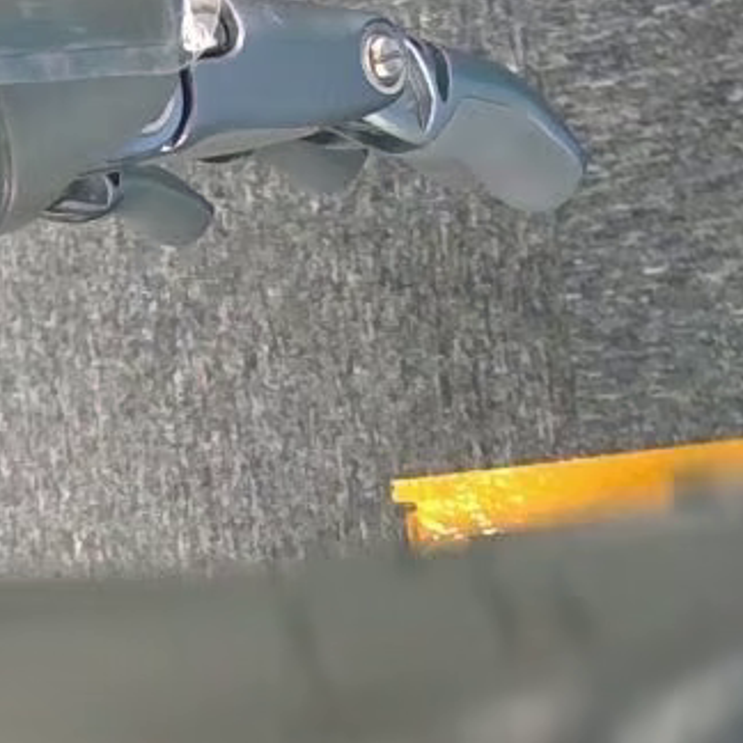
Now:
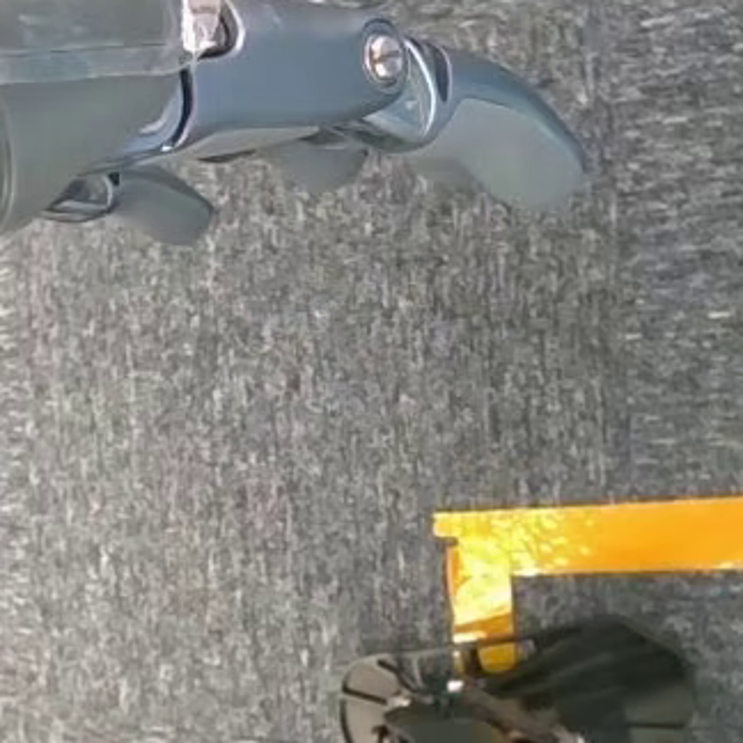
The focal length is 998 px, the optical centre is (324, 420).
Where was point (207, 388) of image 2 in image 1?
[168, 371]
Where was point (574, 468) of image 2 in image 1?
[523, 428]
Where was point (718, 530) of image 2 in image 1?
[664, 480]
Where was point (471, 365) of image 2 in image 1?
[420, 334]
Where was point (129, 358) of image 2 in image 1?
[91, 347]
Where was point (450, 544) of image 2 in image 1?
[409, 509]
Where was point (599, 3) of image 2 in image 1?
out of view
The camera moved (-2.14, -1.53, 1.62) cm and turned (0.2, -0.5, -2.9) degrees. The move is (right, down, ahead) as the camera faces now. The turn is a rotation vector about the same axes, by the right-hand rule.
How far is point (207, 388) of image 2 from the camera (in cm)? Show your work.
Same point in image 1: (168, 371)
Lens distortion: small
Corrected for the turn = (168, 371) rotated by (-0.2, 0.5, 2.9) degrees = (180, 367)
Parallax in x = 180 - 207 = -27 px
Pixels from centre = 180 - 324 = -144 px
Depth = (focal length · move right - pixels from centre · move ahead) / parallax = (998 · (-2.14) - (-144) · 1.62) / (-27) = (-2135.72 - (-233.28)) / (-27) = -1902.44 / (-27) = 70.5 cm
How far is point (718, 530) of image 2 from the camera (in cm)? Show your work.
Same point in image 1: (664, 480)
Lens distortion: small
Corrected for the turn = (664, 480) rotated by (-0.2, 0.5, 2.9) degrees = (670, 501)
Parallax in x = 670 - 718 = -48 px
Pixels from centre = 670 - 324 = 346 px
Depth = (focal length · move right - pixels from centre · move ahead) / parallax = (998 · (-2.14) - 346 · 1.62) / (-48) = (-2135.72 - 560.52) / (-48) = -2696.24 / (-48) = 56.2 cm
